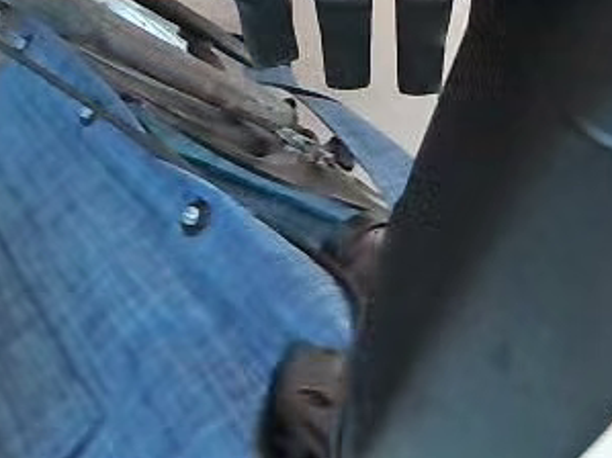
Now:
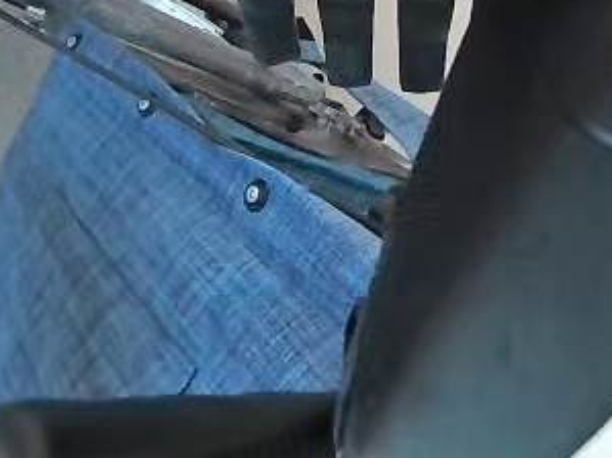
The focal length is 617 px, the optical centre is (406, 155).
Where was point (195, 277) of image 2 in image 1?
[115, 306]
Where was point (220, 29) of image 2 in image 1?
[183, 39]
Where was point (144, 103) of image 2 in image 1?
[86, 110]
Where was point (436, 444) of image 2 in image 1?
on the gripper
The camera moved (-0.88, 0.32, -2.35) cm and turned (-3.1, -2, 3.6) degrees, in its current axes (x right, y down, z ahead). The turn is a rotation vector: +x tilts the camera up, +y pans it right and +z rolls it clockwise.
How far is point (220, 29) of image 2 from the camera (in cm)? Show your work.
Same point in image 1: (183, 39)
Lens distortion: small
Corrected for the turn = (183, 39) rotated by (3.1, 2, -3.6) degrees = (197, 19)
Shift in x = 197 - 220 = -23 px
Pixels from centre = 197 - 406 = -209 px
Depth = (focal length * move right - pixels from centre * move ahead) / shift = (617 * (-0.88) - (-209) * (-2.35)) / (-23) = (-542.96 - 491.15) / (-23) = -1034.11 / (-23) = 45.0 cm
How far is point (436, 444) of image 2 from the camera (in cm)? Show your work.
Same point in image 1: it moves with the camera, so can't triangulate
Depth by eye ≈ 6.5 cm
